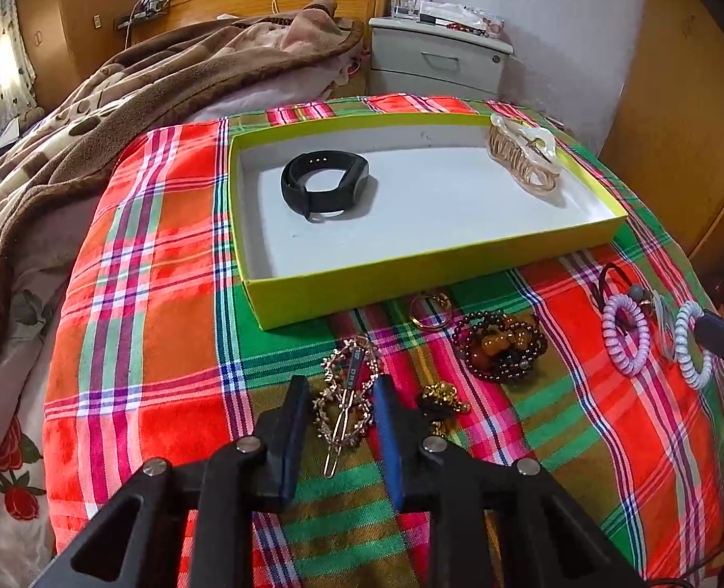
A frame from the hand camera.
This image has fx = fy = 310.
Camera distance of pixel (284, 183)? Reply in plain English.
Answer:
18.0 cm, roughly.
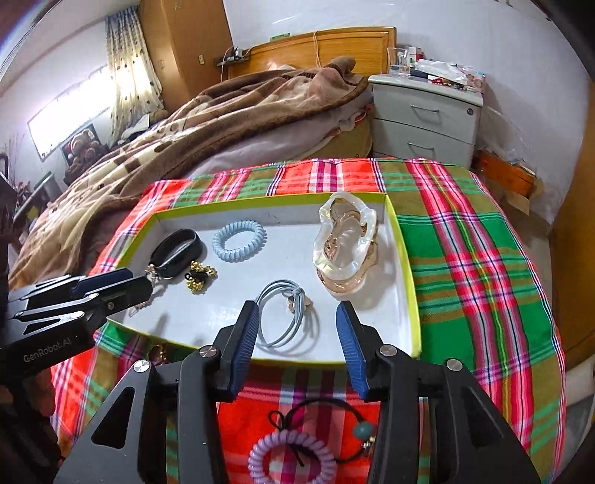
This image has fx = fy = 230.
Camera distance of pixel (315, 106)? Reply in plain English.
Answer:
58.1 cm, roughly.
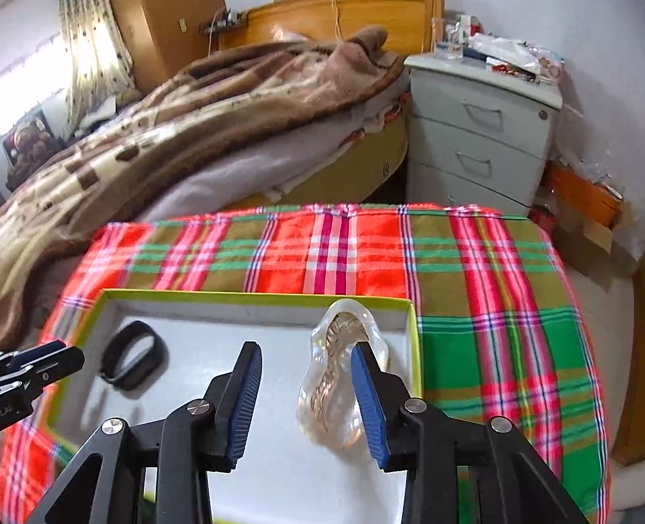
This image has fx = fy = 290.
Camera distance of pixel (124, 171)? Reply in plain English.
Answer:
42.4 cm, roughly.
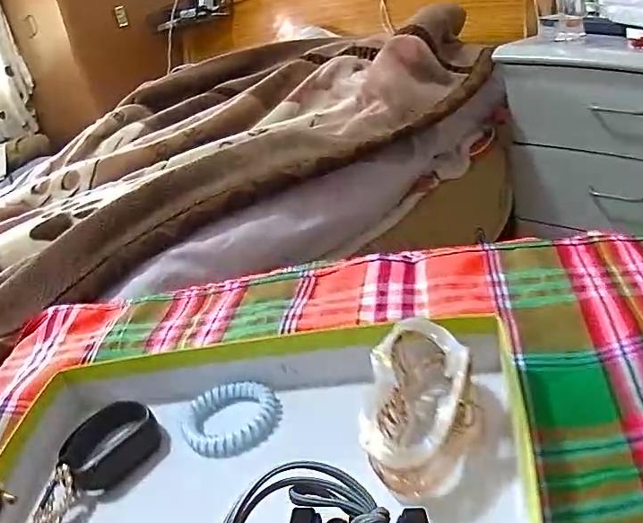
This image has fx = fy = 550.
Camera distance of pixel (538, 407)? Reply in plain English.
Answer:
24.7 cm, roughly.
